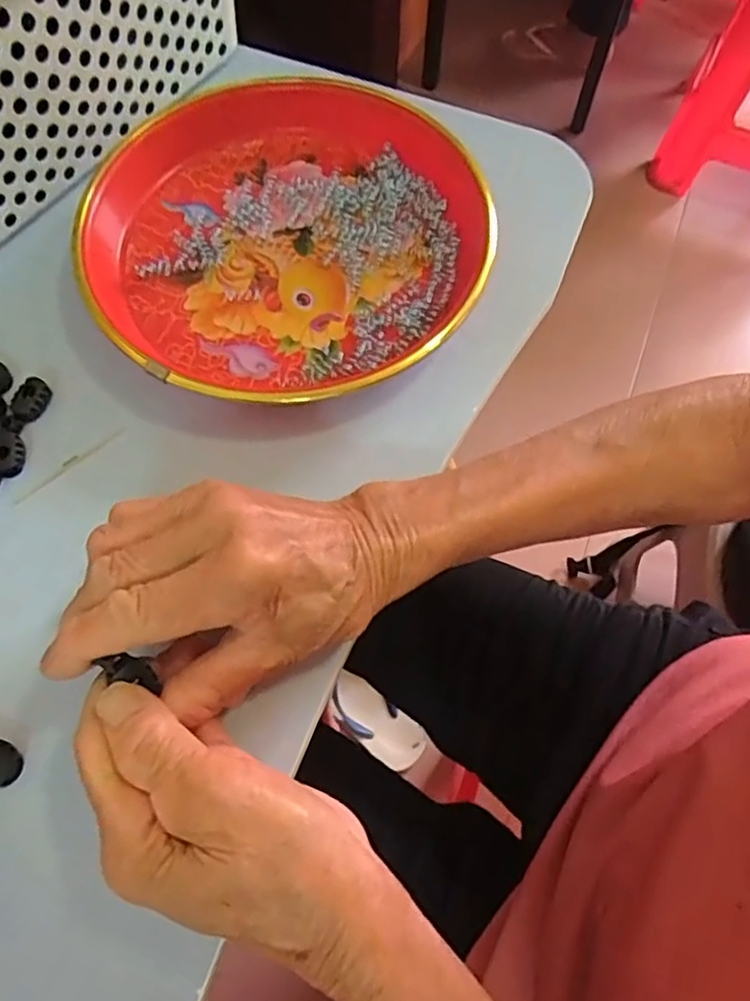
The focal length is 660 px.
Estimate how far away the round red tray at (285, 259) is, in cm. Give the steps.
Edge pixels: (72, 233), (498, 233)
True size ≈ 23.3 cm
Size in pixels = 498 − 72 = 426 px
Distance = focal length × true size ÷ size in pixels = 660 × 23.3 ÷ 426 = 36.1 cm
